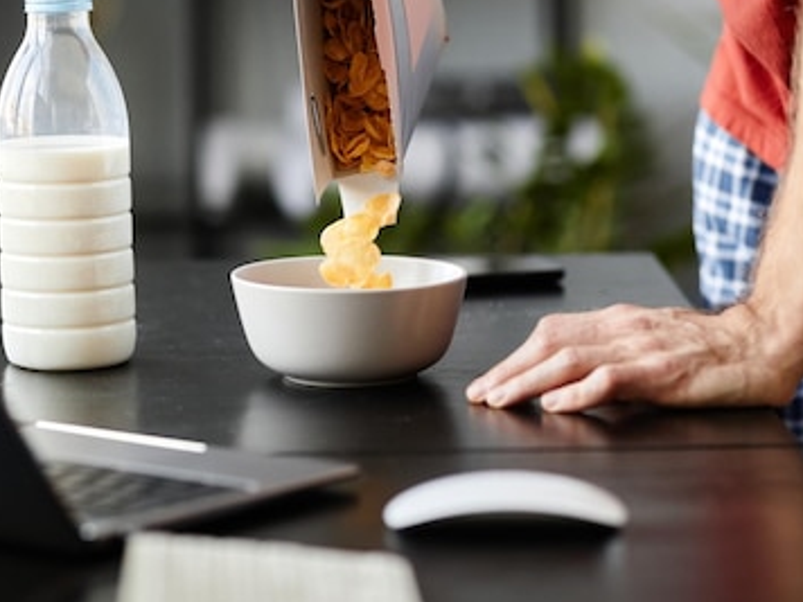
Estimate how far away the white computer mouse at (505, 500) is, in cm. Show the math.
Edge pixels: (384, 507), (625, 506)
Actual size ≈ 11.1 cm
Size in pixels = sqrt((625 - 384)^2 + (507 - 506)^2) = 241 px
Focal length ≈ 1870 px
Depth = focal length * actual size / size in pixels = 1870 * 11.1 / 241 = 86.1 cm
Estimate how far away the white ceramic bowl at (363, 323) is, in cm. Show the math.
Edge pixels: (233, 296), (465, 296)
Actual size ≈ 14.5 cm
Size in pixels = 465 - 233 = 232 px
Depth = focal length * actual size / size in pixels = 1870 * 14.5 / 232 = 116.9 cm
